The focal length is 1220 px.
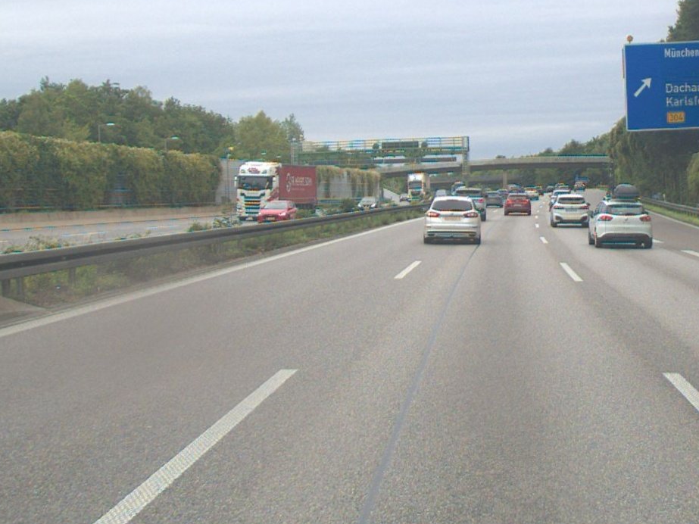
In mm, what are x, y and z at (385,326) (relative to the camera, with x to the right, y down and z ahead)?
(432, 735, 14714)

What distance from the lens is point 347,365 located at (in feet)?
37.5

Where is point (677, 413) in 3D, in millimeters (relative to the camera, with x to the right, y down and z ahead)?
(2376, 1057, 8731)

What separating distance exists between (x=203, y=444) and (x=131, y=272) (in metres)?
13.8

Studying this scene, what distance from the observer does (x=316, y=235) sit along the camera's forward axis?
42.3 m

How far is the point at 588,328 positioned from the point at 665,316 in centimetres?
184

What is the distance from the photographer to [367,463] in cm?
727

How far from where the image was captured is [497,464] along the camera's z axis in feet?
23.5

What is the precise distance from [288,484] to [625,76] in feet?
220

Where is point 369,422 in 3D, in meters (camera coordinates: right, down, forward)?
(0.15, 1.05, 8.56)

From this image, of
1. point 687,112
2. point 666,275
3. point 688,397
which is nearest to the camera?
point 688,397

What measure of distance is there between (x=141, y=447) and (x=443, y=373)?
362cm

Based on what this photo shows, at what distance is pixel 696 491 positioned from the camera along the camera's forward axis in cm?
643

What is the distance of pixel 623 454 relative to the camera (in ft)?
24.0

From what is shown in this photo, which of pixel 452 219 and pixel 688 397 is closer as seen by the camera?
pixel 688 397

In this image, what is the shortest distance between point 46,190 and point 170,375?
65.3 metres

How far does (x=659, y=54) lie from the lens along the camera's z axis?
232 ft

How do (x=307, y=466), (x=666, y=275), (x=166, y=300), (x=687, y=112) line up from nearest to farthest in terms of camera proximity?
(x=307, y=466), (x=166, y=300), (x=666, y=275), (x=687, y=112)

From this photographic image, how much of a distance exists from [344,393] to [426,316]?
618cm

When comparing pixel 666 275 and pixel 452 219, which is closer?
pixel 666 275

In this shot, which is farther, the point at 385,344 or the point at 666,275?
the point at 666,275

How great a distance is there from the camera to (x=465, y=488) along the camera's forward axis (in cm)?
662

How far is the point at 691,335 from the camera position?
13.7 m
